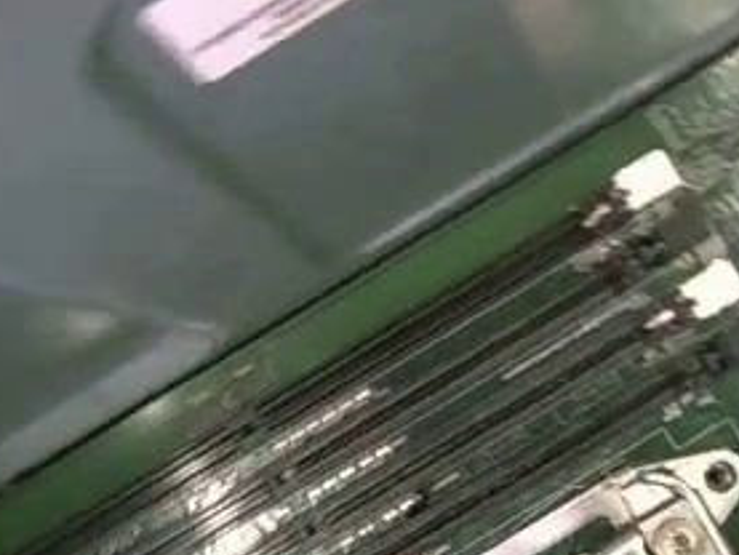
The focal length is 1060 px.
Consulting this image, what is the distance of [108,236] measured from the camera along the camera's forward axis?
0.365ft

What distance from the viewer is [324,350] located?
188 mm

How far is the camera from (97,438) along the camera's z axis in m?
0.190

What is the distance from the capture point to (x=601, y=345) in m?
0.179

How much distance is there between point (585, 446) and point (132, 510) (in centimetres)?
8.0

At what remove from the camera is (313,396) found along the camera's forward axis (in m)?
0.185

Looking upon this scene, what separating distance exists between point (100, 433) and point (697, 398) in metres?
0.105

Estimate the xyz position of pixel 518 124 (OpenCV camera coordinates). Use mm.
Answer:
(23, -23, 163)

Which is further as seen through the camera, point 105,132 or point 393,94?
point 393,94

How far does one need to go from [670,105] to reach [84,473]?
4.81 inches

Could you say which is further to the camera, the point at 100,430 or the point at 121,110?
the point at 100,430

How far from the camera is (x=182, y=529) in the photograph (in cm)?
18.6

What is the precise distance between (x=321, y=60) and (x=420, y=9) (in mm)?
10

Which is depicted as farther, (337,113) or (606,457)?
(606,457)

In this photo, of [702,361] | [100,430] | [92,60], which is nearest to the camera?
[92,60]

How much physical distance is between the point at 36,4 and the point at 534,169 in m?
0.127

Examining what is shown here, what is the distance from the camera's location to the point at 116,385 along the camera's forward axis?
0.609 ft

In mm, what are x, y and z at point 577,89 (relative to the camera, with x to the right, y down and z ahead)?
(32, -29, 164)

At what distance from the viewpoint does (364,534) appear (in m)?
0.183

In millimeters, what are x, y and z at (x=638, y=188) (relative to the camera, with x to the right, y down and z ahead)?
(43, -14, 168)

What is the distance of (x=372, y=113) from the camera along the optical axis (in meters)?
0.118

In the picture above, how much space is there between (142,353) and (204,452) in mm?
21

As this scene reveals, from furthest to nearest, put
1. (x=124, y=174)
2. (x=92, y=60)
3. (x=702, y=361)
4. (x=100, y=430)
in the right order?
(x=100, y=430)
(x=702, y=361)
(x=124, y=174)
(x=92, y=60)
